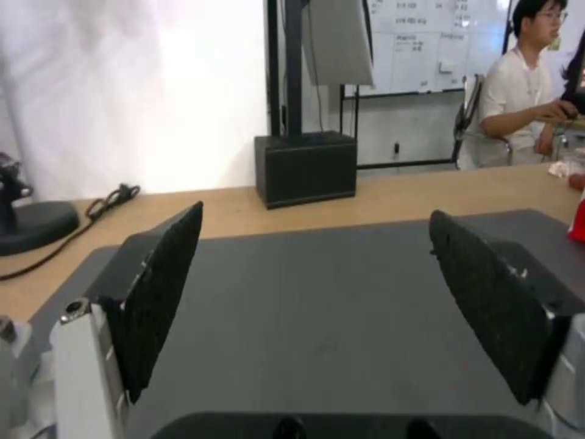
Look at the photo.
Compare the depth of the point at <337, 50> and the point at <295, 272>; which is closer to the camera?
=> The point at <295, 272>
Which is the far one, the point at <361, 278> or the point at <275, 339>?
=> The point at <361, 278>
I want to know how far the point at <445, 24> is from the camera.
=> 280 cm
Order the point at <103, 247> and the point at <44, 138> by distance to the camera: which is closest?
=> The point at <103, 247>
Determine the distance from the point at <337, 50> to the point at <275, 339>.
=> 170 cm
